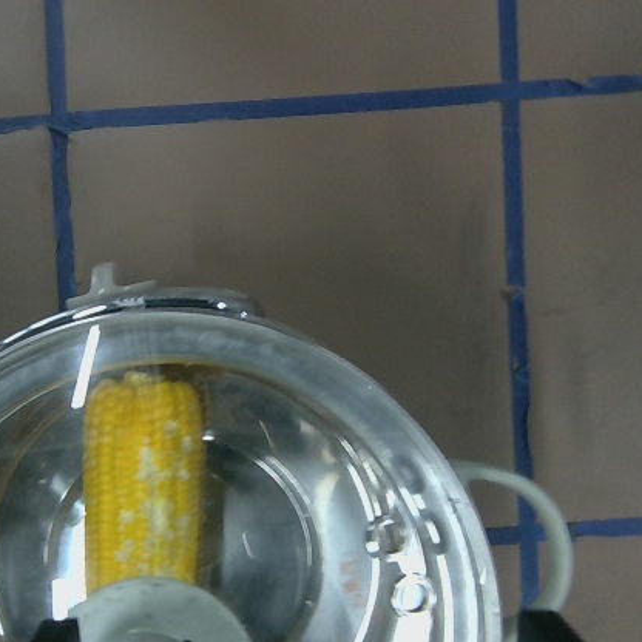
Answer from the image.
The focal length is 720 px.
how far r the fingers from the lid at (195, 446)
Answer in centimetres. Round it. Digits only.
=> 15
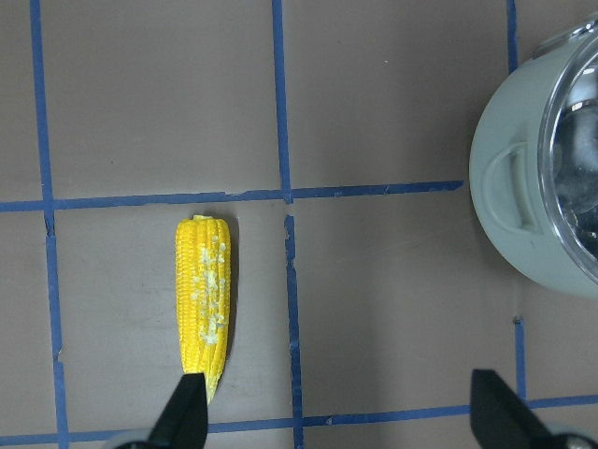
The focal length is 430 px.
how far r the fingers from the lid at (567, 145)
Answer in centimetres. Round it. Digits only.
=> 36
